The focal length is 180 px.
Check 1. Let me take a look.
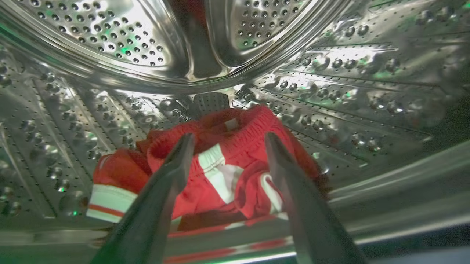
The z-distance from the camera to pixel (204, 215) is 15.1 centimetres.
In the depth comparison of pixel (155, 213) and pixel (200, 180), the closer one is pixel (155, 213).
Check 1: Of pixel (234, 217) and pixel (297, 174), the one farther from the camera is pixel (234, 217).
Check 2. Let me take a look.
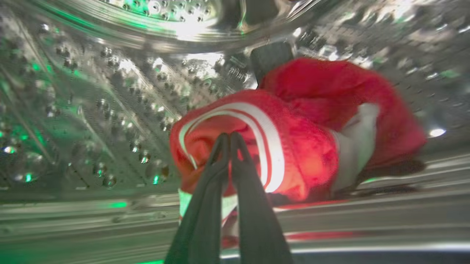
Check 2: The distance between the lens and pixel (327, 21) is 28.2 centimetres.
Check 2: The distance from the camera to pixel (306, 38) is 29.7 centimetres.
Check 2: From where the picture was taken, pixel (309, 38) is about 29.5 centimetres away.
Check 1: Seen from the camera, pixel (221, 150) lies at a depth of 14.8 centimetres.
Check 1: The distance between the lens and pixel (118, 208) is 13.2 centimetres.
